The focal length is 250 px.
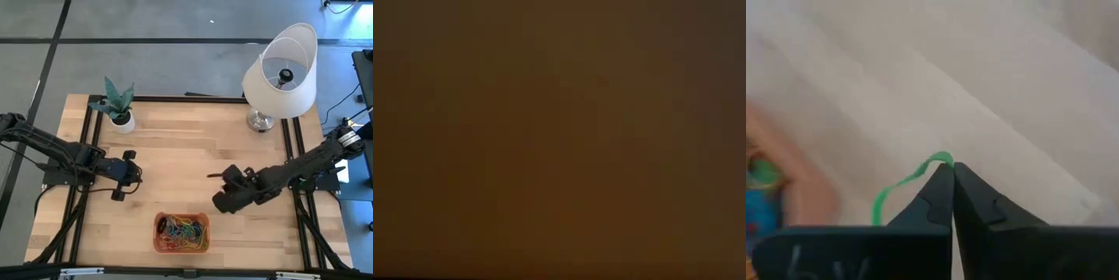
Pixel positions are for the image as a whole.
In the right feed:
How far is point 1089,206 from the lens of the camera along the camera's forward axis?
0.666 feet

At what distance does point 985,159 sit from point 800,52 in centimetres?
21.5

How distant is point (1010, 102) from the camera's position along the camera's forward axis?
220mm

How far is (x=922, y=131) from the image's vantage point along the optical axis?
22.9cm

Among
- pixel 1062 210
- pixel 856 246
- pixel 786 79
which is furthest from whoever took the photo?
pixel 786 79

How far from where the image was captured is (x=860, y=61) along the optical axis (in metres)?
0.245

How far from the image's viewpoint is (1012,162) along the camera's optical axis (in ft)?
0.705

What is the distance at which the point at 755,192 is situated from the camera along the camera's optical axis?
216 mm

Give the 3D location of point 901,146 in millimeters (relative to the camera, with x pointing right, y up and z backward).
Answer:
(-28, -6, -230)

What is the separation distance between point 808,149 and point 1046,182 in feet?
0.719

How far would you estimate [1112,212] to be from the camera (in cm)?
20.0

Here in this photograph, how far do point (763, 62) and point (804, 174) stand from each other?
0.134 meters

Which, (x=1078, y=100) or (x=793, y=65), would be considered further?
(x=793, y=65)

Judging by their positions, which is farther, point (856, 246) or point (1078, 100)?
point (1078, 100)

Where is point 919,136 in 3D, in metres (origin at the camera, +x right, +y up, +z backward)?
(-0.012, 0.003, -0.229)

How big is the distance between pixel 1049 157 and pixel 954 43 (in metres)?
0.130

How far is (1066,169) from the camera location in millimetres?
208
